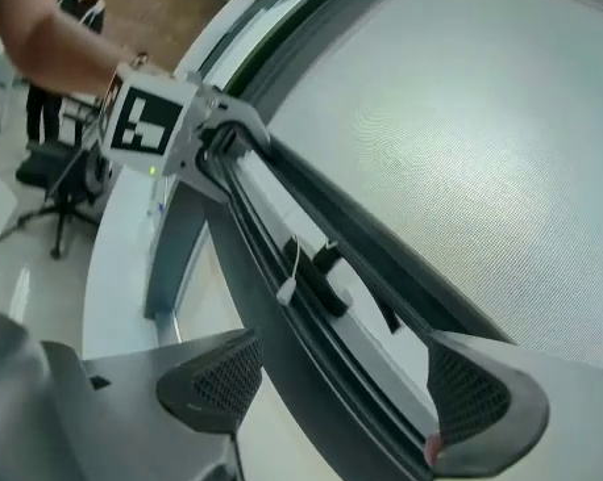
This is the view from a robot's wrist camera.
In terms of depth, which comes first from the camera: the spot at (320,92) or the spot at (367,201)?

The spot at (367,201).

In terms of depth, which comes first from the camera: the spot at (354,327) or the spot at (265,168)?

The spot at (354,327).

Between the spot at (395,229) and the spot at (469,183), how far is it? Report lengths in millimetres.

91 millimetres.

Please report the distance between the lens and the spot at (491,142). Report lengths in millimetres.

132 millimetres.

Estimate the distance between the camera and the spot at (395,229). Report lengths in millimetres.

195 millimetres.

Give me the depth of the spot at (469,183). Report lengths in millimetres.

147 millimetres.

